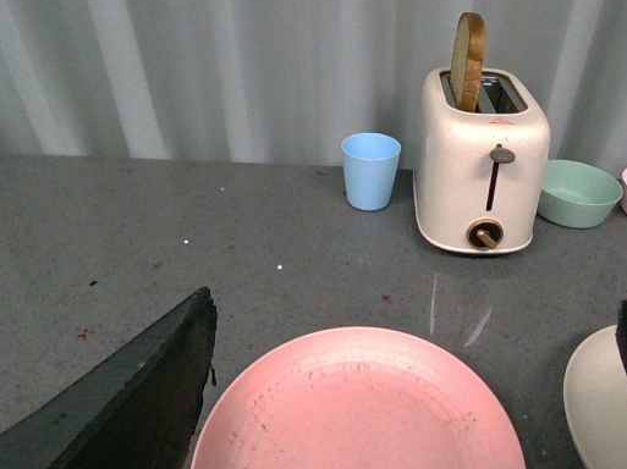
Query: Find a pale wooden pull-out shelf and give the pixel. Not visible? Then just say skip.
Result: skip
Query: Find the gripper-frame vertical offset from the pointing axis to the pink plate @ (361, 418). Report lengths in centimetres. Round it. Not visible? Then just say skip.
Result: Down 27 cm.
